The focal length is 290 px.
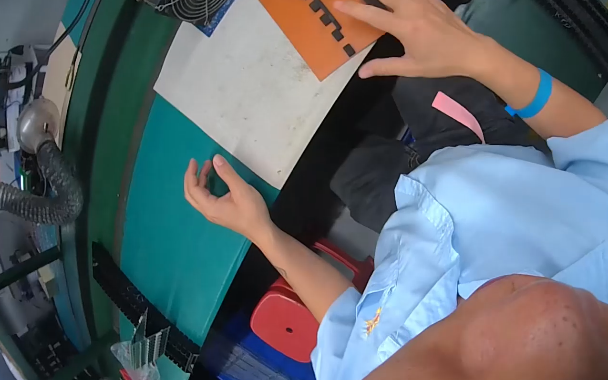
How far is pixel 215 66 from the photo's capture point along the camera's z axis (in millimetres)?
414

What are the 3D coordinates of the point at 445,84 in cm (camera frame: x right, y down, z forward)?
(24.8, -19.2, 45.8)

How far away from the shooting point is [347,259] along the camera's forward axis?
112.2 cm

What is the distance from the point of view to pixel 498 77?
24.9cm

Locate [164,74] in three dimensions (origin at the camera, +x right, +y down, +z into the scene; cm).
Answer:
(-25.9, -19.7, 45.4)

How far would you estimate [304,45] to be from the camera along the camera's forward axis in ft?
1.174

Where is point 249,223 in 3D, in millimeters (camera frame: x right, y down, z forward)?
(-76, 46, 400)

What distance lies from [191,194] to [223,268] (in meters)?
0.178

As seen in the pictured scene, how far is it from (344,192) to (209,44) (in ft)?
1.322

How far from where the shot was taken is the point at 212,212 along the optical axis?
1.282ft

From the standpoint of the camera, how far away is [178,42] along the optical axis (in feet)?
1.418

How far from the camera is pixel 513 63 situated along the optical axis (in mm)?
235

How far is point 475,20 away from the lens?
47.2 centimetres

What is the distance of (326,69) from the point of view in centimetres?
35.5
